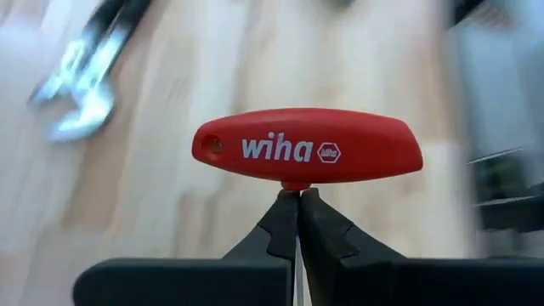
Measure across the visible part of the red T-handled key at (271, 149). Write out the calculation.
True size ≈ 7.5 cm
Endpoints: (192, 149), (419, 149)
Apparent size = 419 - 192 = 227 px
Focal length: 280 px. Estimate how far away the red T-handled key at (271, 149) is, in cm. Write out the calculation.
Depth = focal length × true size / apparent size = 280 × 7.5 / 227 = 9.3 cm
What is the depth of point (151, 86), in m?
0.237
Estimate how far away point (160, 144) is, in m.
0.224
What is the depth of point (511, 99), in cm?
31.0
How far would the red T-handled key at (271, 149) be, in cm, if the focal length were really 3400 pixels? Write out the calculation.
Depth = focal length × true size / apparent size = 3400 × 7.5 / 227 = 112.3 cm
